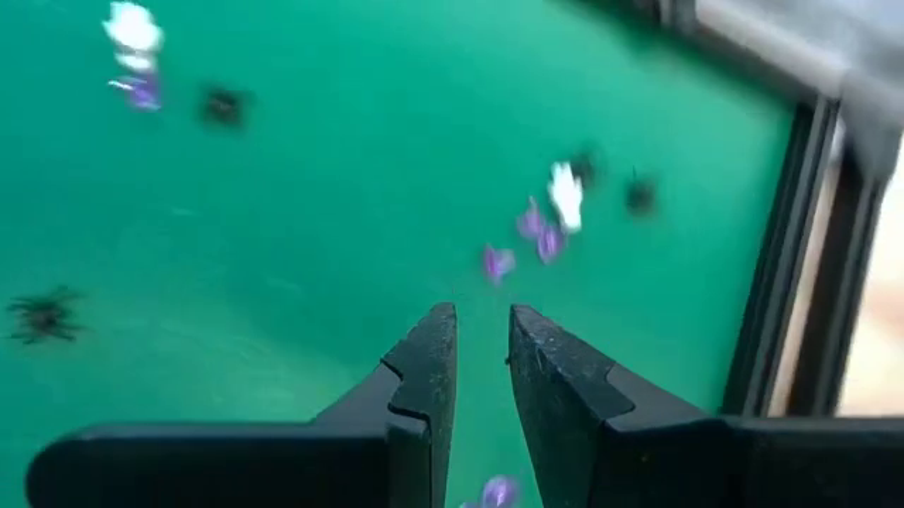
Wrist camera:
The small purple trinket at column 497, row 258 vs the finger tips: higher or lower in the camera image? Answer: The small purple trinket at column 497, row 258 is higher in the camera image.
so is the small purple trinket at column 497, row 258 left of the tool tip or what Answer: No
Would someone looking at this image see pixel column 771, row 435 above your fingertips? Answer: No.
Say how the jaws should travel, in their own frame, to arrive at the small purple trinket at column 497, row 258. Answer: It's 19 mm to the right, 49 mm down and 172 mm forward.
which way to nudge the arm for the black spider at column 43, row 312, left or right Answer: The black spider at column 43, row 312? left.
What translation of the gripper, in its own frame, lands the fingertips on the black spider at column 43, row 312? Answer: The fingertips will meet the black spider at column 43, row 312 after a gripper-frame move of 221 mm to the left, 56 mm down and 113 mm forward.
